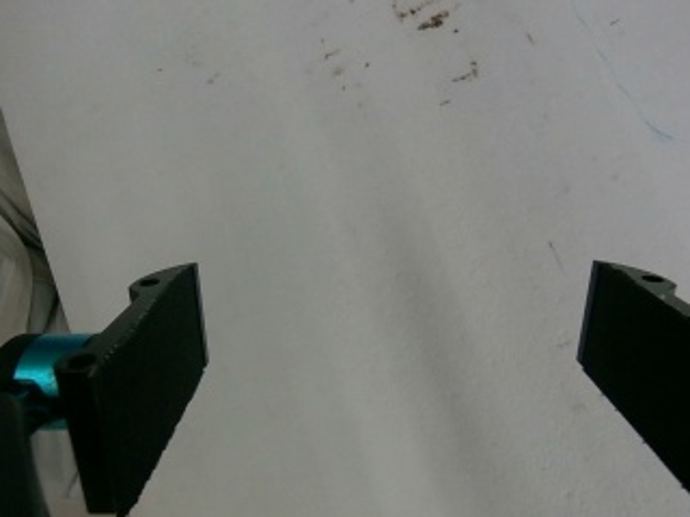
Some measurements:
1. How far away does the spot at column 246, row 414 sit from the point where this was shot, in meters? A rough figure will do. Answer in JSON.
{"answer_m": 0.23}
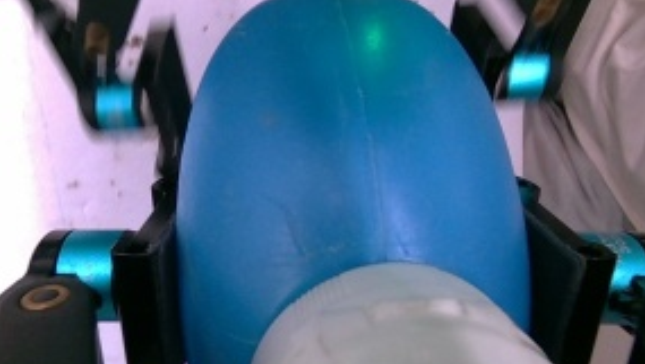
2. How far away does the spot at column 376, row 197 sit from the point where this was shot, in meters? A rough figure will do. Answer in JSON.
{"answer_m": 0.07}
